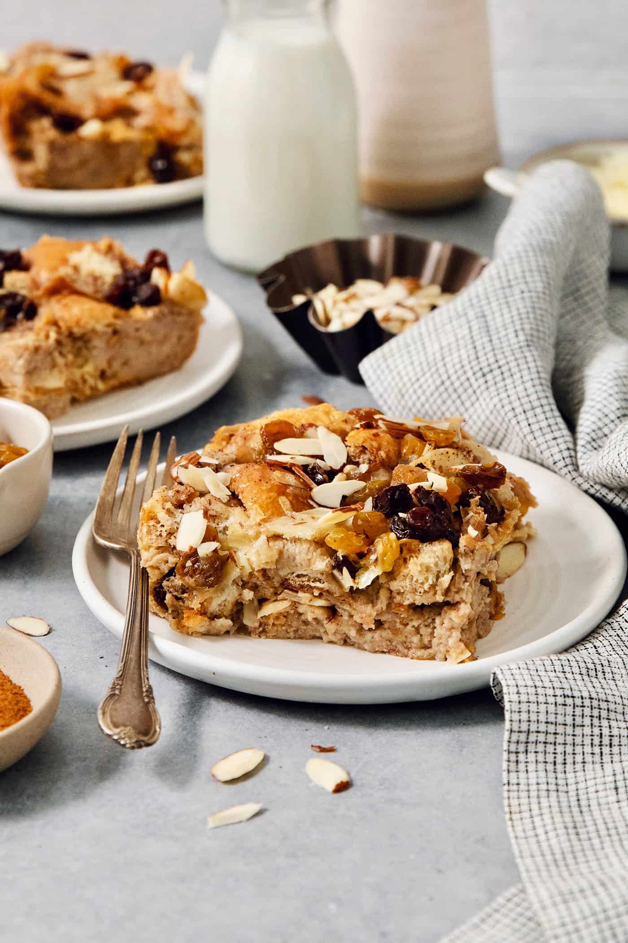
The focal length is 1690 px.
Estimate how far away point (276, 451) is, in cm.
52.4
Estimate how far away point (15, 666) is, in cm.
46.1
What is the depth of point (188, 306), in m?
0.657
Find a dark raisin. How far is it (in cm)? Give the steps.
Pixel: (426, 520)
Edge pixels: (391, 520), (455, 520)
Span in the image = 455 - 391 = 64 px
Real span: about 1.8 cm
Distance = focal length * real span / span in the image = 1690 * 1.8 / 64 = 47.5 cm
